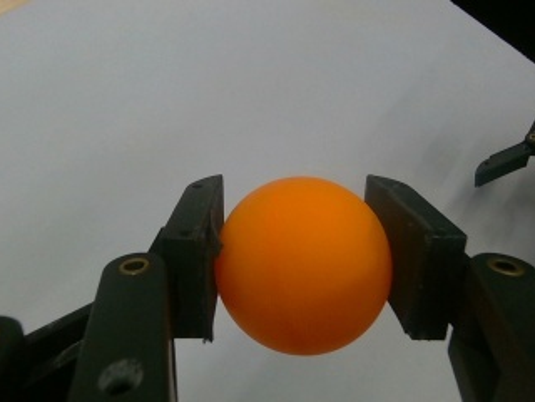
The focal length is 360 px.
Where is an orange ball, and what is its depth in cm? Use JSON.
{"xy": [305, 267], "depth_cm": 7.7}
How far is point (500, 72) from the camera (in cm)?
38.9
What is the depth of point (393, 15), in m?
0.384
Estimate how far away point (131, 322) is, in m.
0.058
